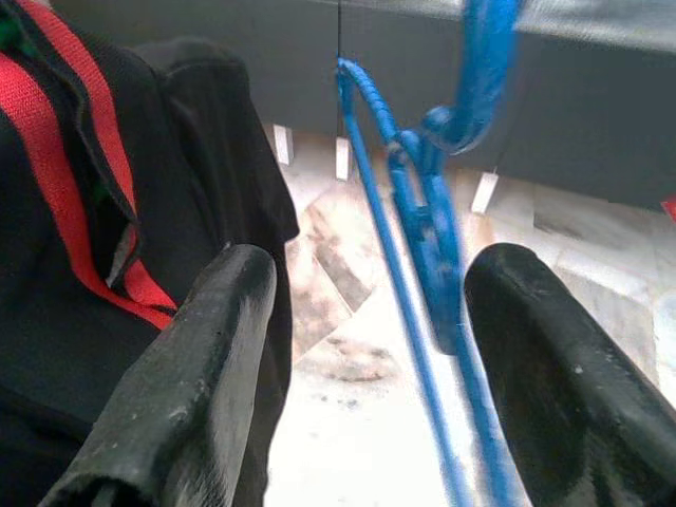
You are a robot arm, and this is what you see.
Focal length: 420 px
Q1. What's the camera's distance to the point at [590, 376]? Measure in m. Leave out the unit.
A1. 0.061

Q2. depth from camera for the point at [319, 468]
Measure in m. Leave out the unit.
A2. 0.746

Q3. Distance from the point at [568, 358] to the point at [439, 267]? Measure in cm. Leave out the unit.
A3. 4.1

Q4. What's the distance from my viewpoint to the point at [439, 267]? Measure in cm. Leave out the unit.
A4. 10.1

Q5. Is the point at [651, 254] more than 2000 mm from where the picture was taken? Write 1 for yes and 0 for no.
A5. 0

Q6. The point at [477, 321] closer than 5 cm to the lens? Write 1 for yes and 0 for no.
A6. 0

